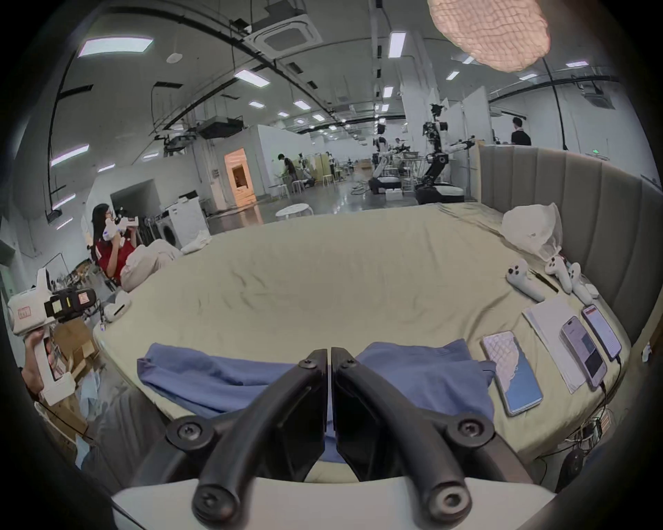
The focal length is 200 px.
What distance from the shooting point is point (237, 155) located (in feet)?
20.84

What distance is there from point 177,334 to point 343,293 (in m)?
0.47

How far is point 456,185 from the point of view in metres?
3.22

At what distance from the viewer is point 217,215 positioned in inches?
249.39

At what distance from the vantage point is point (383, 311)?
38.3 centimetres

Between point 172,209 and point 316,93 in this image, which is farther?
point 316,93

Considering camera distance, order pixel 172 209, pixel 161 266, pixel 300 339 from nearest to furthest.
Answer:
pixel 300 339
pixel 161 266
pixel 172 209

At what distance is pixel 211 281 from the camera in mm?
638

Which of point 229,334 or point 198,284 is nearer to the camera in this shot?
point 229,334

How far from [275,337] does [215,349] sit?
142mm

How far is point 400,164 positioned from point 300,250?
4249 millimetres

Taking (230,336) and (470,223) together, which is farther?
(470,223)

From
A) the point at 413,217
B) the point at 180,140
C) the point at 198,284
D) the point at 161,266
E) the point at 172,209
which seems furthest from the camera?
the point at 180,140

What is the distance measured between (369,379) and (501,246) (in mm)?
699

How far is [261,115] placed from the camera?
584.6 cm

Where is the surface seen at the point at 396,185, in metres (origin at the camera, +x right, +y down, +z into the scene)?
(1.319, -1.636, 3.651)

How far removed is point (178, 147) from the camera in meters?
5.12

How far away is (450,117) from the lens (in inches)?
102.09

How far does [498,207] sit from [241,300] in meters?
1.19

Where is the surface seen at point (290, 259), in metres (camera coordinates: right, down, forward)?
(-0.142, -0.021, 0.672)

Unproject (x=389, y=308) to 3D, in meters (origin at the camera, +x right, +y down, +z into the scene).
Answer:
(0.118, 0.089, 0.386)

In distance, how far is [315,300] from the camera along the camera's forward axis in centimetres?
45.7

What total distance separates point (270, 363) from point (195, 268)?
0.76 meters
